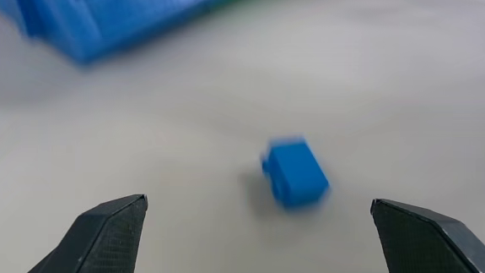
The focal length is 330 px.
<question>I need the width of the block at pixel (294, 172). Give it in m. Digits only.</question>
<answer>0.025</answer>
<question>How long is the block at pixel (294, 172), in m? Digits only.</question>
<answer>0.035</answer>
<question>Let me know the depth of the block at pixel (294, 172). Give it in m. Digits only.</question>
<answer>0.155</answer>
